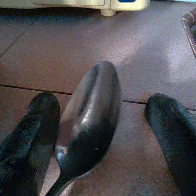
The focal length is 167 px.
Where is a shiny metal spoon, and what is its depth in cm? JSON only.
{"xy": [88, 123], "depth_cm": 7.9}
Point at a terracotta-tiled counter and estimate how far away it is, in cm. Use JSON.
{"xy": [87, 49], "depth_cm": 16.0}
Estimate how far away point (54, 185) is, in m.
0.079
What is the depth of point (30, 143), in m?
0.063
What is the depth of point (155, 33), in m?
0.180
